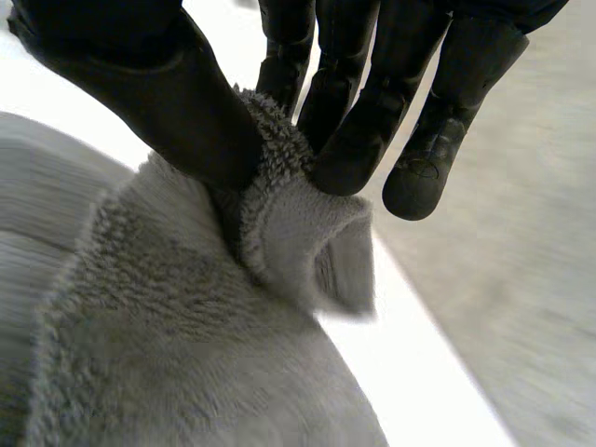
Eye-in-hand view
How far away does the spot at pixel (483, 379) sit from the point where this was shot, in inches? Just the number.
21.3
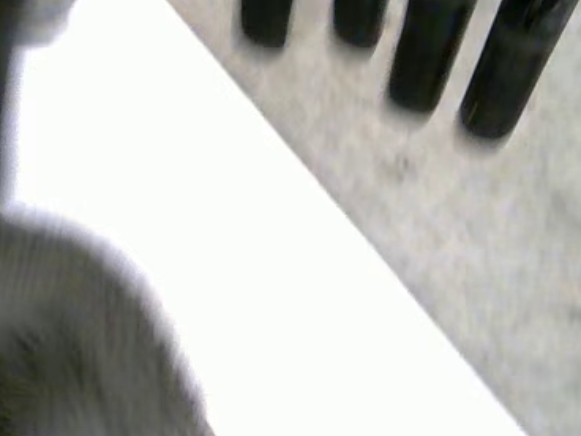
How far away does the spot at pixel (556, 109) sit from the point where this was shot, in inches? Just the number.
21.5
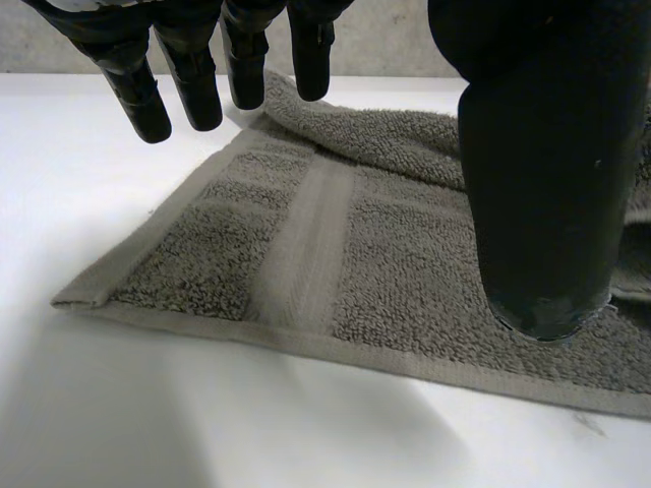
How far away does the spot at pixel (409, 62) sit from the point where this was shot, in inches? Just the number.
33.1
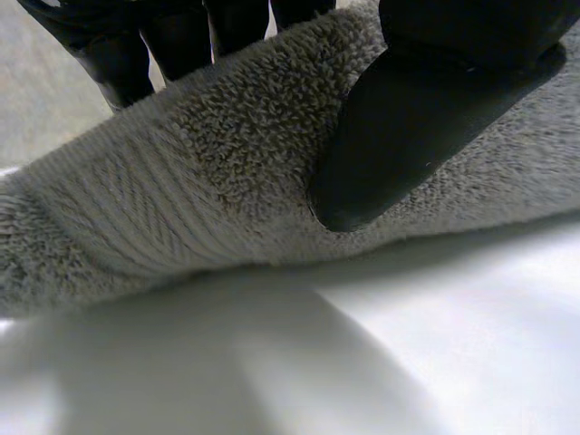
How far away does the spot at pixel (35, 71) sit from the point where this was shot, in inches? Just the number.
20.4
